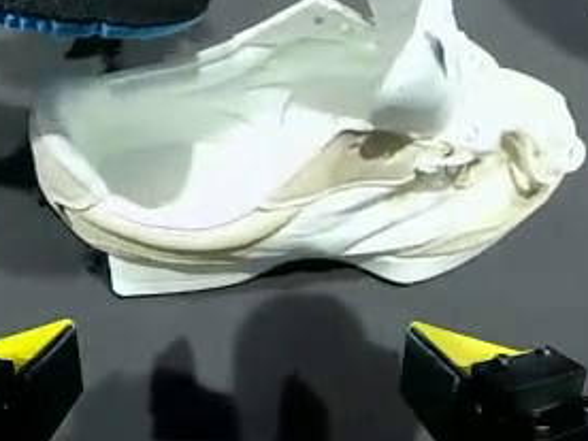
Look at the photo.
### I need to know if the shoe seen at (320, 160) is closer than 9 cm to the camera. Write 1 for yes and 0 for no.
0

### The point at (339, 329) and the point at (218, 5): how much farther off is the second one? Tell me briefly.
Just about 6.5 cm.

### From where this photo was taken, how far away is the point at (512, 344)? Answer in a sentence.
I'd say 23.8 cm.

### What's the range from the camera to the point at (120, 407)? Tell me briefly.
Depth: 21.1 cm.

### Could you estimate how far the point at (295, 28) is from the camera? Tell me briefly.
Looks like 16.5 cm.

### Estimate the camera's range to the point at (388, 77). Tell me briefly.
Around 11.7 cm.

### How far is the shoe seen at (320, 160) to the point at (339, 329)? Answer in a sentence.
That's roughly 11.7 cm.

